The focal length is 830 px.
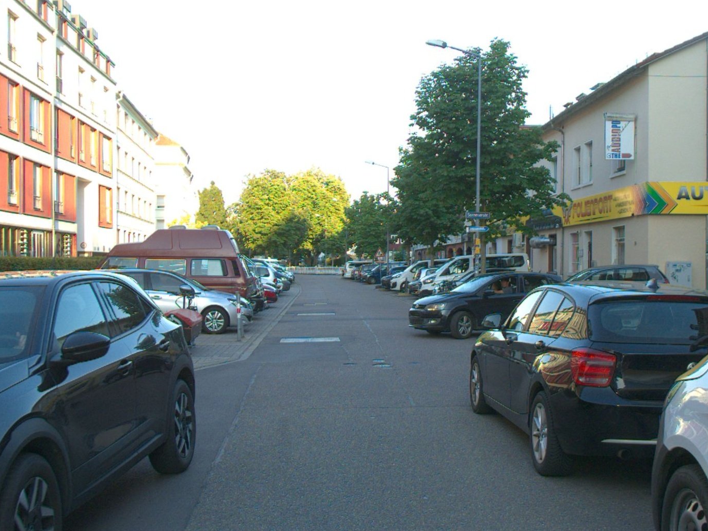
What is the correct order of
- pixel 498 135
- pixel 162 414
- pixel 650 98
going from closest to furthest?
pixel 162 414 → pixel 650 98 → pixel 498 135

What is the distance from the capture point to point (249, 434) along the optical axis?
308 inches

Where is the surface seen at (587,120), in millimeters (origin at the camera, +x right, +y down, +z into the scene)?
(9682, -5728, 34406)

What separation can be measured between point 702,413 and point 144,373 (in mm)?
3457

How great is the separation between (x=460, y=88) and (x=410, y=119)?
263cm

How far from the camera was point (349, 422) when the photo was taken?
8369 millimetres

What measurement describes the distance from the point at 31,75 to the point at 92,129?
494 inches

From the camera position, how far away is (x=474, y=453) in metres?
6.99

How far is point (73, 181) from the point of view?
52046 mm

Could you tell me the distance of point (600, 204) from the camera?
3215cm

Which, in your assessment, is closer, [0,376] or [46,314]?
[0,376]

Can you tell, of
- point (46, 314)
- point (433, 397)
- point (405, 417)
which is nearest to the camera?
point (46, 314)

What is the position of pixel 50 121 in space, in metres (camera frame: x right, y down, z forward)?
(-17.23, -7.82, 47.67)

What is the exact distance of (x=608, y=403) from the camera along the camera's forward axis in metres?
5.66

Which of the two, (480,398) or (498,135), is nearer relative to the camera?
(480,398)

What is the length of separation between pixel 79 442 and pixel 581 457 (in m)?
3.40

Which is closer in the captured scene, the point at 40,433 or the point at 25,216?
the point at 40,433

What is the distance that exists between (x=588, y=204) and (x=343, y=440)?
2828 centimetres

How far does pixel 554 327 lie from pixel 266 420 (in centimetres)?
325

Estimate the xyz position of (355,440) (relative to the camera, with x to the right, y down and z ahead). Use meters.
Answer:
(0.02, 1.48, 7.40)

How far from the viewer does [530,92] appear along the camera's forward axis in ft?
102

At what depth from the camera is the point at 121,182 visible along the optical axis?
6520 centimetres

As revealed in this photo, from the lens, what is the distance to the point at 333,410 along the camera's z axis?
9.02m
